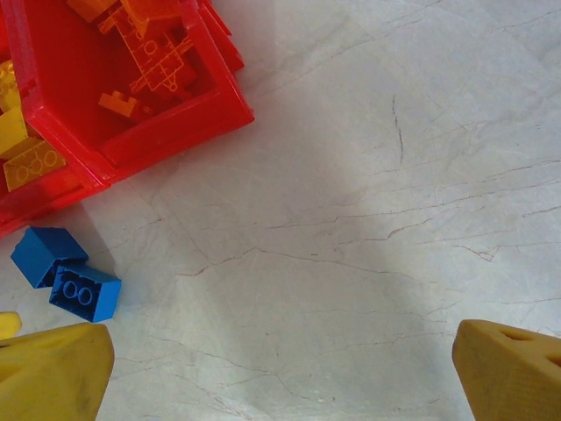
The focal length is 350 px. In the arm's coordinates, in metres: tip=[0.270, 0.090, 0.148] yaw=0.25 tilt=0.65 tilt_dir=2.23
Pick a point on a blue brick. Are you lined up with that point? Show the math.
Blue brick: pixel (44, 247)
Going straight down, the gripper lands at: (342, 291)
Offset right in the image ≈ -0.223 m
Offset up in the image ≈ 0.031 m
Image right, in the arm's axes = (cos(yaw), sin(yaw)) = (cos(0.25), sin(0.25)) = (0.969, 0.247)
Image up, in the arm's axes = (-sin(yaw), cos(yaw)) = (-0.247, 0.969)
Move = offset right × image right + offset up × image up = -0.223 × (0.969, 0.247) + 0.031 × (-0.247, 0.969) = (-0.224, -0.025) m
Target = tip + move = (0.270, 0.090) + (-0.224, -0.025) = (0.046, 0.065) m
Distance to move = √((-0.224)² + (-0.025)²) = 0.225 m
Lined up (within 0.02 m)? 0.225 ≥ 0.02, so no
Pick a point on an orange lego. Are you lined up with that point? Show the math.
Orange lego: pixel (131, 107)
Going straight down, the gripper lands at: (342, 291)
Offset right in the image ≈ -0.137 m
Offset up in the image ≈ 0.128 m
Image right, in the arm's axes = (cos(yaw), sin(yaw)) = (cos(0.25), sin(0.25)) = (0.969, 0.247)
Image up, in the arm's axes = (-sin(yaw), cos(yaw)) = (-0.247, 0.969)
Move = offset right × image right + offset up × image up = -0.137 × (0.969, 0.247) + 0.128 × (-0.247, 0.969) = (-0.164, 0.090) m
Target = tip + move = (0.270, 0.090) + (-0.164, 0.090) = (0.106, 0.180) m
Distance to move = √((-0.164)² + 0.090²) = 0.187 m
Lined up (within 0.02 m)? 0.187 ≥ 0.02, so no
